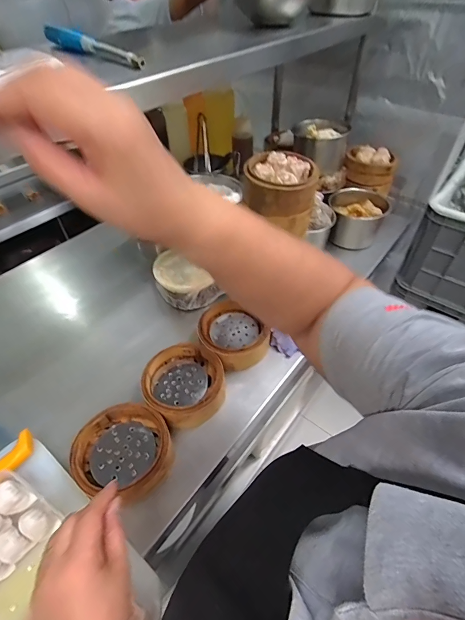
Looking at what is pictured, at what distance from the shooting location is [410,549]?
5.90 inches

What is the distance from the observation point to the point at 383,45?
764 mm

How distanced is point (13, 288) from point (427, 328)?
0.948 meters

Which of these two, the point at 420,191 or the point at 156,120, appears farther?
the point at 420,191

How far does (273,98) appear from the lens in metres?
1.010

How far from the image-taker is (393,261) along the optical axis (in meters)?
1.144

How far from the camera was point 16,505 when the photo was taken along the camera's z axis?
460 mm

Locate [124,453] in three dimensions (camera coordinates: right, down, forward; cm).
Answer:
(-17.2, 22.9, 51.8)

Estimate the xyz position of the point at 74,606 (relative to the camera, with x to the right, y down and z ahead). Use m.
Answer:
(-0.123, 0.231, 0.255)

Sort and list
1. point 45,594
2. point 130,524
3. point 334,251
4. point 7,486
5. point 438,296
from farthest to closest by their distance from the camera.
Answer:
point 438,296, point 334,251, point 130,524, point 7,486, point 45,594

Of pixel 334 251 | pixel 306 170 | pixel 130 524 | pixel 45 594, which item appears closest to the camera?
pixel 45 594

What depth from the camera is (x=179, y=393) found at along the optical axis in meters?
0.584

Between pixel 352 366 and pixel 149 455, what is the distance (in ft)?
1.247

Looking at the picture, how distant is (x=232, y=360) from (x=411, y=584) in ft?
1.667

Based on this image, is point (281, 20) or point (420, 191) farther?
point (420, 191)

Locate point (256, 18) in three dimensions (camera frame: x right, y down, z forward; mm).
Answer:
(42, -512, 572)

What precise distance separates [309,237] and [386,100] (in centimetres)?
41.3

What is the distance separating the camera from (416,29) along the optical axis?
719mm

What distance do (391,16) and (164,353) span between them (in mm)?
892

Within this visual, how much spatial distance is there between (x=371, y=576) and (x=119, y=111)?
0.266m

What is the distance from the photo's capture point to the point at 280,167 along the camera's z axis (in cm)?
61.5

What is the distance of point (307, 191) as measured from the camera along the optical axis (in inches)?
22.75

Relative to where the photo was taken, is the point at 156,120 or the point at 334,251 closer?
the point at 156,120
